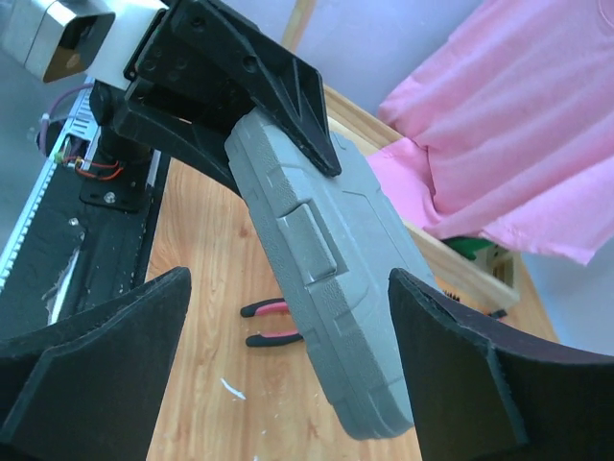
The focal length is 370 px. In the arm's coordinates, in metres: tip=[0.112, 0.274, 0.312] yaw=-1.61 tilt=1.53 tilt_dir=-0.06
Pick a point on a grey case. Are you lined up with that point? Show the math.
Grey case: at (333, 235)
Going straight down, the gripper lands at: (168, 417)
Gap right in the picture ≈ 0.030 m
Gap up in the picture ≈ 0.038 m
Picture right, in the arm's axes = (cos(yaw), sin(yaw)) = (cos(-1.61), sin(-1.61)) = (-0.039, -0.999)
Picture up, in the arm's axes = (-sin(yaw), cos(yaw)) = (0.999, -0.039)
Move = gap right · picture right + gap up · picture up = 0.030 · (-0.039, -0.999) + 0.038 · (0.999, -0.039) = (0.037, -0.031) m
Target = tip + move = (0.112, 0.274) + (0.037, -0.031) = (0.149, 0.243) m
Distance to move = √(0.037² + (-0.031)²) = 0.048 m
Lined up (within 0.02 m)? 0.048 ≥ 0.02, so no
